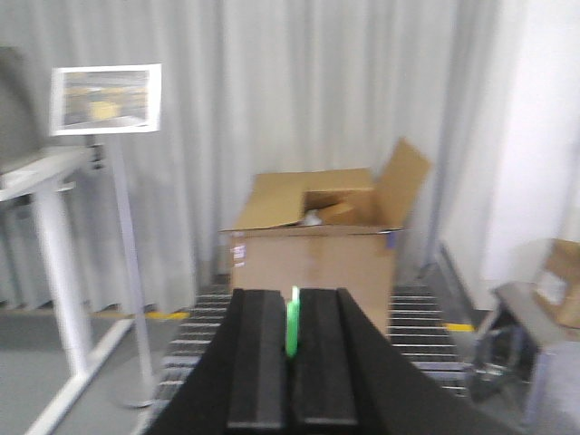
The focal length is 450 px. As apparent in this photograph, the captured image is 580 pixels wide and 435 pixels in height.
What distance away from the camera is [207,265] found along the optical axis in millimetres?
2047

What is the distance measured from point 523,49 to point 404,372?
1712 mm

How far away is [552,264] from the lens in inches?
56.40

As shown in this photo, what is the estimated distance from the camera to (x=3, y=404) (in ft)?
5.260

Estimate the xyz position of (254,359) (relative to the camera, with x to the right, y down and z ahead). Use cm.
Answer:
(-0.7, 2.9, 8.3)

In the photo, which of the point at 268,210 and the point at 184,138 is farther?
the point at 184,138

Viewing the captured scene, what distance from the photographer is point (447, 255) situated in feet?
6.483

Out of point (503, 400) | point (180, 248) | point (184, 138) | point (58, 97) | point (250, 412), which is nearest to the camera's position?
point (250, 412)

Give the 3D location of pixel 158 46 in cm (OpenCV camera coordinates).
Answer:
(-49.0, -58.4, 167.2)

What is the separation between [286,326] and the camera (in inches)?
3.71

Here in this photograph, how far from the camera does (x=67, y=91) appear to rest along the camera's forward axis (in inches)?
51.91

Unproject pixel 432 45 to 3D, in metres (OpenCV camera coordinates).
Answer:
(0.509, -0.566, 1.612)

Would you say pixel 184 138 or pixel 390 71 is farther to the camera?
pixel 184 138

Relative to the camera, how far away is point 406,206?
130.0 centimetres

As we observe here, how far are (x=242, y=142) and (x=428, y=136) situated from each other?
2.439ft

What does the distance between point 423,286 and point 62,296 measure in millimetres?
1388

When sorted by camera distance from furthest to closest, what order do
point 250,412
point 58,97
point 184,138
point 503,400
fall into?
point 184,138
point 503,400
point 58,97
point 250,412

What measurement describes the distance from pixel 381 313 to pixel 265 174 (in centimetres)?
79.1

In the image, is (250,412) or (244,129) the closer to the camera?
(250,412)

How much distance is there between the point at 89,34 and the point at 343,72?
3.197 ft

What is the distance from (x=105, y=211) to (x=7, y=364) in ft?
2.327

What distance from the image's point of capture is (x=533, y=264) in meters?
1.777

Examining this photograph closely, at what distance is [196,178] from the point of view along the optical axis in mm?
1903
